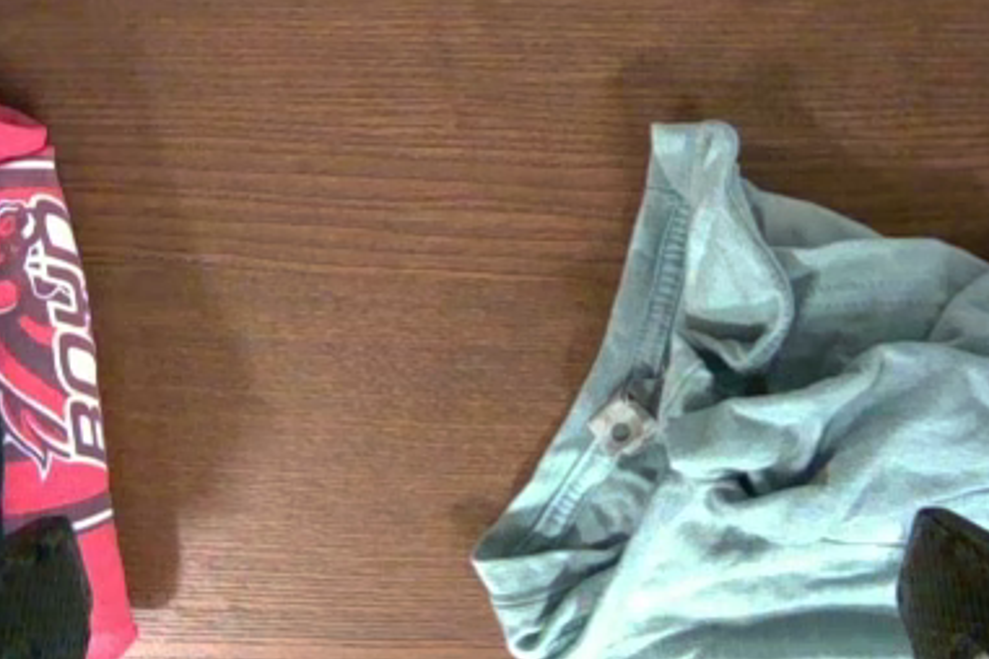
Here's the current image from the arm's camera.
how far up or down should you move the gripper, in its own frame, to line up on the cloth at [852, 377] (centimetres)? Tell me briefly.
Shift 7.0cm down.
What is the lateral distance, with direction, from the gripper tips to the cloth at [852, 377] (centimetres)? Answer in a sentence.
Taken left-right from the claw, the cloth at [852, 377] is located 10.6cm right.
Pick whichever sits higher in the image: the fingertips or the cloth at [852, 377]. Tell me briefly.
In the image, the cloth at [852, 377] appears higher than the fingertips.
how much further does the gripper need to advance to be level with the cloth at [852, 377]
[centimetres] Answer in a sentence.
To be level with the cloth at [852, 377], the gripper must still advance 14.1cm.
